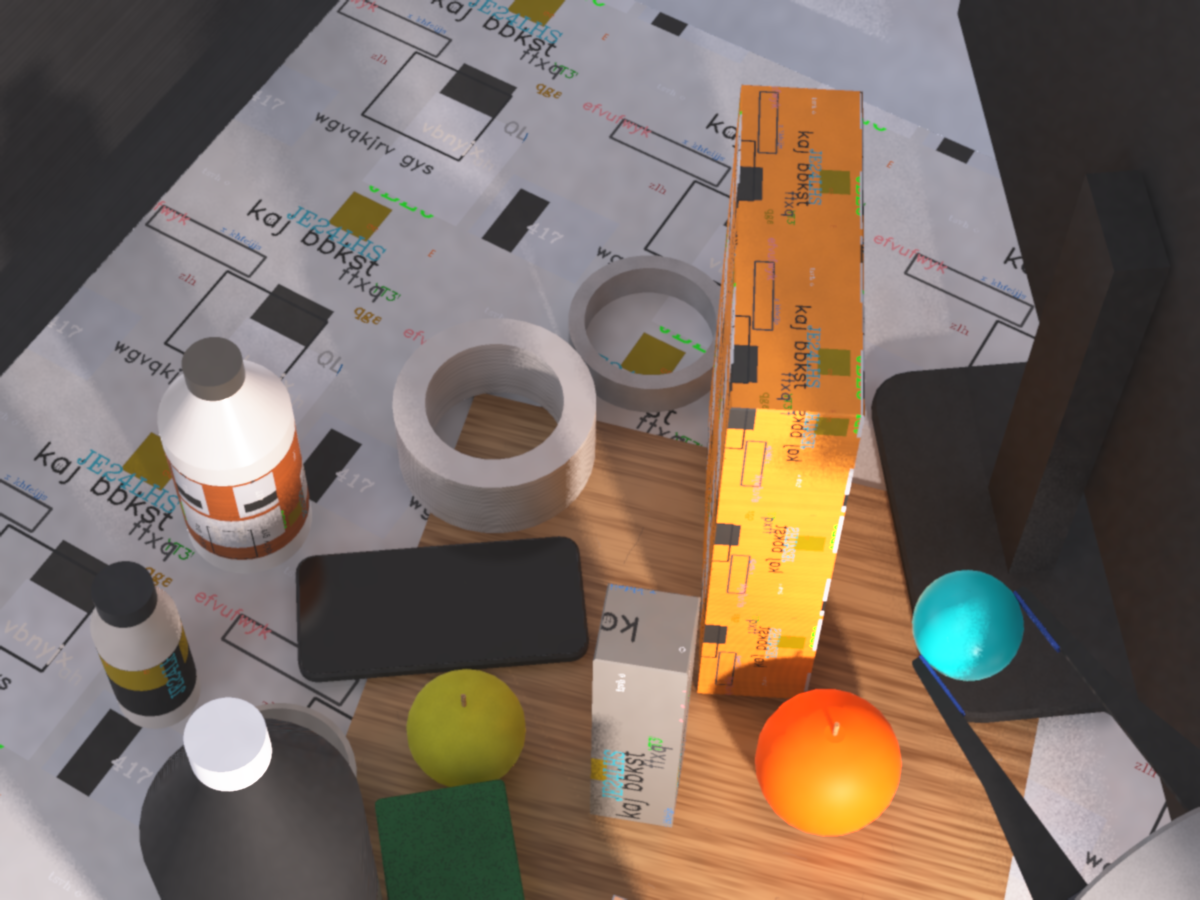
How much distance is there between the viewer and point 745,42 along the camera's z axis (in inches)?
59.75

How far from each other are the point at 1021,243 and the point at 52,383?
554 millimetres

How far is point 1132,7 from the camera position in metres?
0.975

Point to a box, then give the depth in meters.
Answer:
[783, 388], 0.922 meters

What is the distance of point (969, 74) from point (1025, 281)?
19.3 cm

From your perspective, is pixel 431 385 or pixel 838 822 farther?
pixel 431 385

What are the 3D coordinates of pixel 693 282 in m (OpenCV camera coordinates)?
(0.054, -0.097, 1.265)

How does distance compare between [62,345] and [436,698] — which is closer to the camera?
[436,698]

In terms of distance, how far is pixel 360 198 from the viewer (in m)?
1.325

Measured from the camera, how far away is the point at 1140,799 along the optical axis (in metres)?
1.120

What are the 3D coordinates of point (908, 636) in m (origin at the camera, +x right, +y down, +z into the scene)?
(0.165, 0.100, 1.166)

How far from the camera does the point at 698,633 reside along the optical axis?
116.5cm

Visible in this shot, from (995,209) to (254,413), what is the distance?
494 mm

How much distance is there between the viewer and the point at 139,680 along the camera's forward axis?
1086 mm

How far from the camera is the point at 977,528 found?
1191 mm

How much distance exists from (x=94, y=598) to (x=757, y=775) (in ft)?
1.106

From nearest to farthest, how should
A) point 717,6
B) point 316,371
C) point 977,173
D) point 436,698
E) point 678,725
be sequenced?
point 678,725, point 436,698, point 316,371, point 977,173, point 717,6

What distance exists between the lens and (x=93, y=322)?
4.176 feet
